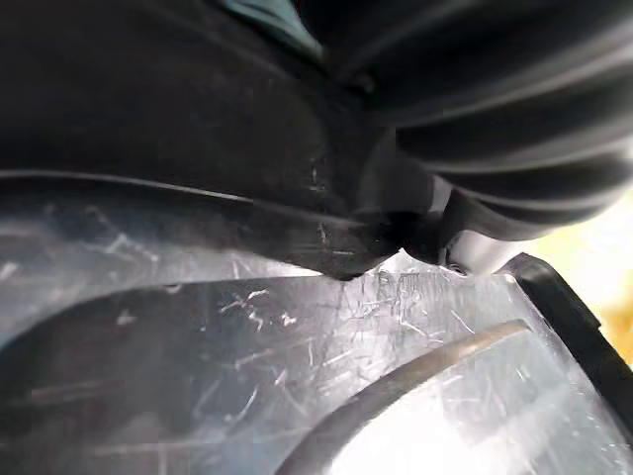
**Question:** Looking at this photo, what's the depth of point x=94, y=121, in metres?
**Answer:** 0.075 m.

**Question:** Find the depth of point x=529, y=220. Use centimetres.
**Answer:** 8.8 cm.

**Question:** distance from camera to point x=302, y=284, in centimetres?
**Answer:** 11.5 cm.

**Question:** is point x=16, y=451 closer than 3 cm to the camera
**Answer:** No.

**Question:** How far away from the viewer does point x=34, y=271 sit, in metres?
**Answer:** 0.072 m.

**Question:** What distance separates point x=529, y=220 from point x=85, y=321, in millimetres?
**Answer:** 126 mm.

